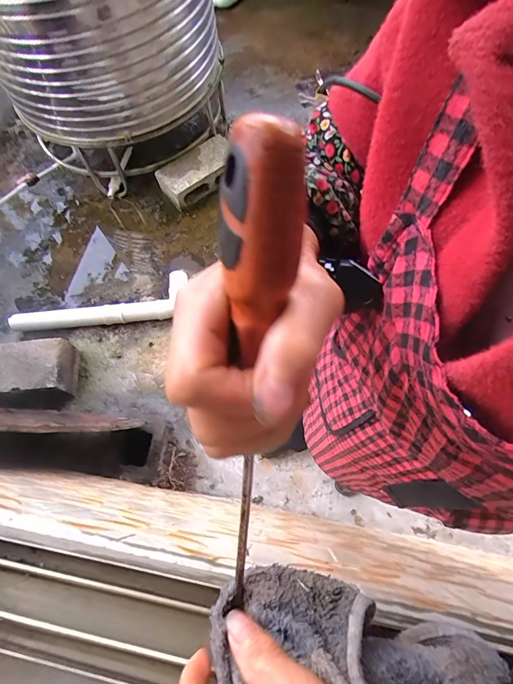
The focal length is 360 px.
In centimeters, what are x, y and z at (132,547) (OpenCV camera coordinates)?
(-10.1, 16.8, 29.2)

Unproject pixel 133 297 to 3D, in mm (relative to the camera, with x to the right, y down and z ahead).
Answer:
(-534, -191, 1542)

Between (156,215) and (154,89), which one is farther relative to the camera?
(156,215)

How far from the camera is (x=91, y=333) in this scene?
148.1 cm

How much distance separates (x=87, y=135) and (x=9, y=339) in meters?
0.875

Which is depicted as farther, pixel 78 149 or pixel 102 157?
pixel 102 157

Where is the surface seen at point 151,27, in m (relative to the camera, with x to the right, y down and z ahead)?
(-0.345, -1.032, 1.167)

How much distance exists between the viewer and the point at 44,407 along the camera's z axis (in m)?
1.321

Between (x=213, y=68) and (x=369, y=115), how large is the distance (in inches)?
63.48

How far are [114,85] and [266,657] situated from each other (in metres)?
1.604

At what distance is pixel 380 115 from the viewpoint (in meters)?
0.200

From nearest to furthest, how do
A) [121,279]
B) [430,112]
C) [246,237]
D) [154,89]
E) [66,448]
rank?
[246,237] < [430,112] < [66,448] < [154,89] < [121,279]

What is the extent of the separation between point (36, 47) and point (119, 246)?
0.873m

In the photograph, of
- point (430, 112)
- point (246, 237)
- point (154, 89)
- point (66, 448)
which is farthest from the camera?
point (154, 89)

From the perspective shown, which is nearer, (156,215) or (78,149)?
(78,149)

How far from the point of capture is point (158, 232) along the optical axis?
1.793 metres

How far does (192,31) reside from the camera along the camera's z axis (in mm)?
1259

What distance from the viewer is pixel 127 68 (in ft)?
4.016

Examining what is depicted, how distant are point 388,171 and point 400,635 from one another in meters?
0.283

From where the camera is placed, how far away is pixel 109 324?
4.821ft

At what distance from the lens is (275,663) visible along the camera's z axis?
0.186 meters

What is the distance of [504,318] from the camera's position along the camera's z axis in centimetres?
18.2

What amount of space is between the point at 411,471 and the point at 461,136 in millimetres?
324
